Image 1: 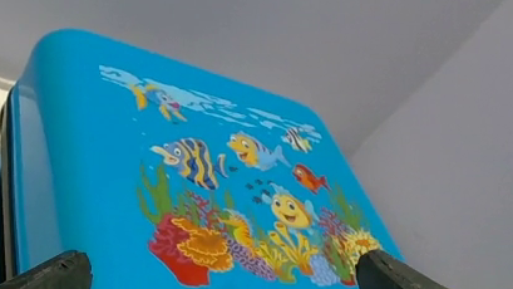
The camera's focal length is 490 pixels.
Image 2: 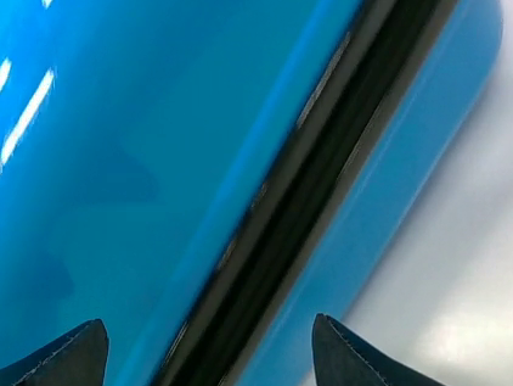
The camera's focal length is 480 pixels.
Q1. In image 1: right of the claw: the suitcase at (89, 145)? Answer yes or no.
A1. no

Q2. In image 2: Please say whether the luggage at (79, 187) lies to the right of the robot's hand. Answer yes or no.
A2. no

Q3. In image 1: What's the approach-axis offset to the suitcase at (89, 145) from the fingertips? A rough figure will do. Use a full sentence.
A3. Measured along the approach axis, the fingertips are short of the suitcase at (89, 145) by 18cm.

